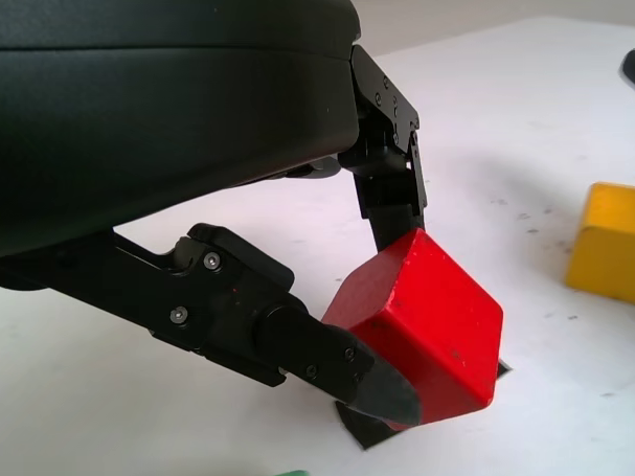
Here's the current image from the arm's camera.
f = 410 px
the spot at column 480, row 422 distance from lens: 18 centimetres
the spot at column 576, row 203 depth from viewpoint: 29 centimetres
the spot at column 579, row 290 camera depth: 23 centimetres
